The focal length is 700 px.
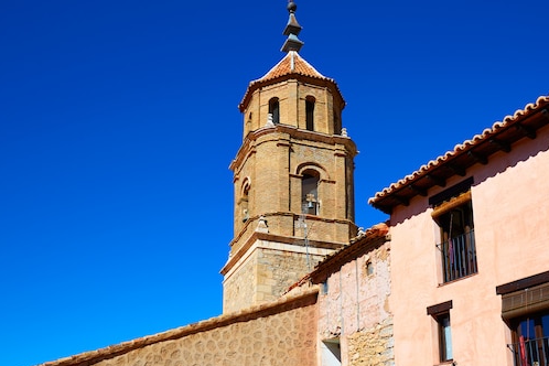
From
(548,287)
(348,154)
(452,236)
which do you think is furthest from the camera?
(348,154)

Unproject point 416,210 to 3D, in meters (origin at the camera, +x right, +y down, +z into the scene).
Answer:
(2.59, 0.49, 12.63)

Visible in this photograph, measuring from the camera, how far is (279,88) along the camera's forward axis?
80.0 ft

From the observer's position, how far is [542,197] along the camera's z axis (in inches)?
385

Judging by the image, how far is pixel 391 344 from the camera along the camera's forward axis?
12.5 metres

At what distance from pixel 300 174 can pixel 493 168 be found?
12.3 metres

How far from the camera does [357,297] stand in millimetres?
14061

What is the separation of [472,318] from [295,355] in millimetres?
5386

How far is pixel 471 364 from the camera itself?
10474 mm

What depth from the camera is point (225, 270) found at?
24.7 metres

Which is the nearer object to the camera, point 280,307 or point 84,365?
point 84,365

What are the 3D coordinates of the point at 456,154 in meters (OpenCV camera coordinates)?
(2.98, -0.46, 11.26)

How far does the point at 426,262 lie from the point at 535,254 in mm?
2567

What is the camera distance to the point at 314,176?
23.5 m

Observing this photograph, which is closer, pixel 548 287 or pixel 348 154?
pixel 548 287

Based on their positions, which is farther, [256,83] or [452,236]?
[256,83]

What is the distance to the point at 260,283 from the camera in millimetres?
20948

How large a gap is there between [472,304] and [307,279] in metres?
6.41

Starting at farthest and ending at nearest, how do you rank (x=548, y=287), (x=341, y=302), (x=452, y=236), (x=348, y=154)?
1. (x=348, y=154)
2. (x=341, y=302)
3. (x=452, y=236)
4. (x=548, y=287)

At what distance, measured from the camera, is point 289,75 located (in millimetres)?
24312

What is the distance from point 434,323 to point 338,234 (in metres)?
10.9

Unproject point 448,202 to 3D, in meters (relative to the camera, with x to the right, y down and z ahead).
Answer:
(2.98, 0.33, 11.82)

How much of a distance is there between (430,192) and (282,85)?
1279 centimetres
